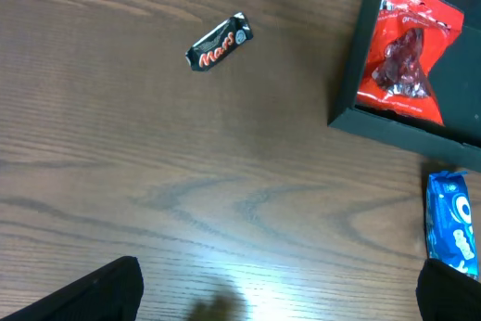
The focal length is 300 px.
1. If the red snack packet located at (418, 24) swapped spots with whatever lies at the centre of the frame, would the red snack packet located at (418, 24) head left or right?
left
2. If a marble started at the blue Oreo pack located at (449, 223) and rolled straight toward the left edge of the photo, would it cross the photo's centre line?
yes
3. From the camera's view, which way should the red snack packet located at (418, 24) be slid if it is meant to get closer to the small sweet located at (231, 33) sideways: left or right?
left
4. On a round trip from its current spot to the small sweet located at (231, 33) and back, does the gripper's outbound leg head left in the camera view?
yes
